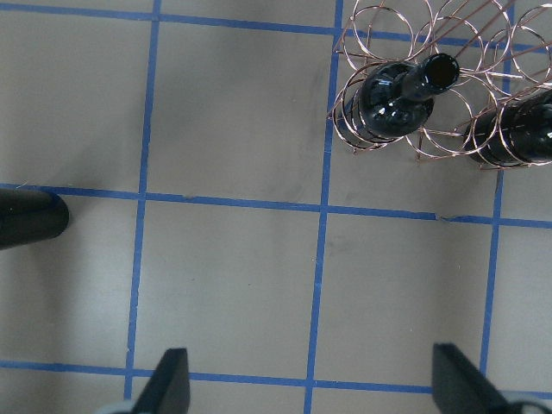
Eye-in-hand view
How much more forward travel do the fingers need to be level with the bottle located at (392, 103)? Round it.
Roughly 21 centimetres.

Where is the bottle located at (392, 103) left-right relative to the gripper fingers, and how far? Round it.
Right 9 centimetres.

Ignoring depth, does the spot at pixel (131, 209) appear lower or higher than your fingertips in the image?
Higher.

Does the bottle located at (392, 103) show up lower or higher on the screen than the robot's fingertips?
Higher.

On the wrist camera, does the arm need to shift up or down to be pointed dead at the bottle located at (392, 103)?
Up.

